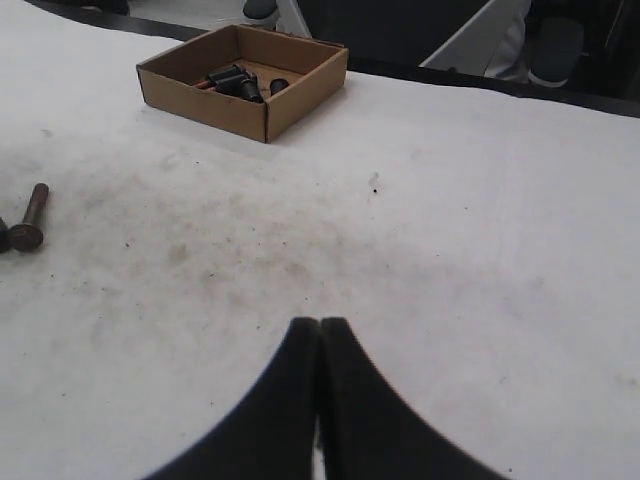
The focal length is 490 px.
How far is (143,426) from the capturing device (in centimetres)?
23.7

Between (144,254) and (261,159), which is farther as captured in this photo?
(261,159)

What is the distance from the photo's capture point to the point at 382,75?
0.58m

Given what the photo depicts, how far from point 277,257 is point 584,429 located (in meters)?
0.20

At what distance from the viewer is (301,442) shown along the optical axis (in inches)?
2.68

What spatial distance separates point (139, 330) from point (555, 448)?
22.4cm

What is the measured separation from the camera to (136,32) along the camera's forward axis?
0.66 meters

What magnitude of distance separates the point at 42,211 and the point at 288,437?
0.35 m

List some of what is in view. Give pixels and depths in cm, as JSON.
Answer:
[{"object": "box", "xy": [300, 95], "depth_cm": 46.5}, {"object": "bolt", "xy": [30, 216], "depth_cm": 34.1}]

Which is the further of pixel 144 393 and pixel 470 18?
pixel 470 18

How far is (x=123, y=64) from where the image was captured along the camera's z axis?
57.3 centimetres

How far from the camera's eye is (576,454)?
23.2 cm

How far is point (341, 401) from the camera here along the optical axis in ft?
0.26

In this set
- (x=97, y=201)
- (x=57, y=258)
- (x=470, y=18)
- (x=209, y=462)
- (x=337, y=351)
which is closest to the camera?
(x=209, y=462)

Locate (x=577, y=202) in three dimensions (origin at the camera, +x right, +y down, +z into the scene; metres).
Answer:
(0.200, -0.012, 0.387)

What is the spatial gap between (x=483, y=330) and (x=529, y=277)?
0.06 metres

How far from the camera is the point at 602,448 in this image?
0.23 meters

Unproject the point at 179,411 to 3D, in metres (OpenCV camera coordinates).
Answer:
(-0.070, 0.095, 0.243)
